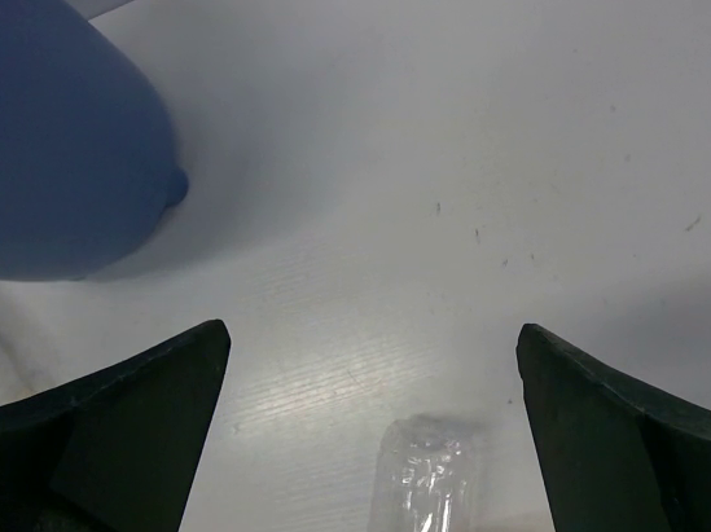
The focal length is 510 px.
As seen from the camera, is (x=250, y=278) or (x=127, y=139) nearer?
(x=127, y=139)

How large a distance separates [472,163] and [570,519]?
1.021 feet

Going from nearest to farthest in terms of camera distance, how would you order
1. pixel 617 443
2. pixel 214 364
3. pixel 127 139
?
pixel 617 443
pixel 214 364
pixel 127 139

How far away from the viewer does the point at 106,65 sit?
0.359 metres

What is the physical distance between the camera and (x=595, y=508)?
3.60 inches

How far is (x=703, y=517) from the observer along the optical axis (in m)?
0.059

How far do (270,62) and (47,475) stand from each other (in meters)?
0.425

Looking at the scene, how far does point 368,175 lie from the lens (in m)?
0.404

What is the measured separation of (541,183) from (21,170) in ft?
1.094

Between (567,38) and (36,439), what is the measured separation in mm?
417

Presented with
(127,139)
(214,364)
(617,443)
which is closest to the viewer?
(617,443)

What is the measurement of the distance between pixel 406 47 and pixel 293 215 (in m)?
0.165

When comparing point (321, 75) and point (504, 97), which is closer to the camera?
point (504, 97)

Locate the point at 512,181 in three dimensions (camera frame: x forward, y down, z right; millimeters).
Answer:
(372, -63, 117)

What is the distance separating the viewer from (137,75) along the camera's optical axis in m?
0.406

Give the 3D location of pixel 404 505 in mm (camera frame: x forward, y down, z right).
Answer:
(358, 171, 35)

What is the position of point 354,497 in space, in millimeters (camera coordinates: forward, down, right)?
(369, 169, -1)

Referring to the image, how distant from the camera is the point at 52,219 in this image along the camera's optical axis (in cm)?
34.0

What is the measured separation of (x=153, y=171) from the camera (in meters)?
0.405

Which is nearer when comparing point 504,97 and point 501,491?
point 501,491

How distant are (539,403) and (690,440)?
2.53 inches

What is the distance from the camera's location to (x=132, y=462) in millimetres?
100

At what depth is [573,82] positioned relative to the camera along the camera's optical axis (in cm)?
37.1
